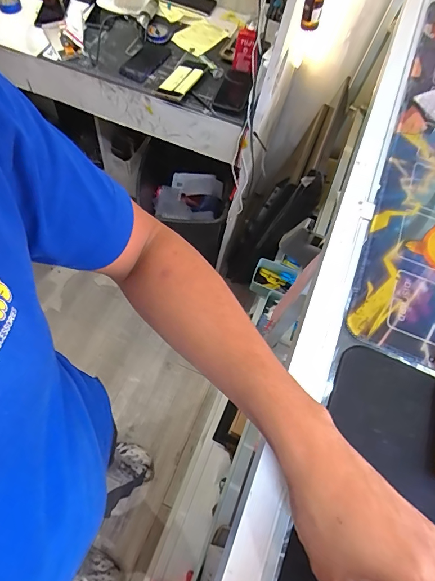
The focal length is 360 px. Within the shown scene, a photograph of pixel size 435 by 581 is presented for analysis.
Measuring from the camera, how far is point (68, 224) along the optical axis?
26.4 cm

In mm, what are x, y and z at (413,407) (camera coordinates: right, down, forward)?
(180, 109, 347)

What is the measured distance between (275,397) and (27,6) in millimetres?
1212

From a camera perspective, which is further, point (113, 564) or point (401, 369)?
point (113, 564)

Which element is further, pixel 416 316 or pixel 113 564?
pixel 113 564

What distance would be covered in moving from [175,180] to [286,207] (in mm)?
454

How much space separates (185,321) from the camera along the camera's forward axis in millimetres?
321

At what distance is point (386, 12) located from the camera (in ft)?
3.68

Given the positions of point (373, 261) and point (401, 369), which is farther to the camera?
point (373, 261)

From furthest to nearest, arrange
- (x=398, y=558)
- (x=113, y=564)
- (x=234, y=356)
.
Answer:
(x=113, y=564)
(x=234, y=356)
(x=398, y=558)

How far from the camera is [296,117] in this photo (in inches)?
53.19

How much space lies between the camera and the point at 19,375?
201 millimetres

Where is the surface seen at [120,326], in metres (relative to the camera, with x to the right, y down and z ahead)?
(-0.396, 0.146, 1.451)

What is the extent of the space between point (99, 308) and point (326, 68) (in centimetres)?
116.6

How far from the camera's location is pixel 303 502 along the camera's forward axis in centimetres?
25.5

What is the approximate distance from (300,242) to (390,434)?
0.64 metres

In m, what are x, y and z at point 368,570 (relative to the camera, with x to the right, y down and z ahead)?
(0.093, 0.172, 0.225)

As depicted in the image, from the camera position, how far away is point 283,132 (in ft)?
4.69

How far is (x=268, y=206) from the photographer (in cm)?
122.0

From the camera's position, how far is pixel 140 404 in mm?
1348

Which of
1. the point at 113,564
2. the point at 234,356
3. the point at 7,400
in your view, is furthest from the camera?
the point at 113,564

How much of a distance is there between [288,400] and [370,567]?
111 millimetres

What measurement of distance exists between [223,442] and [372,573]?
2.735ft
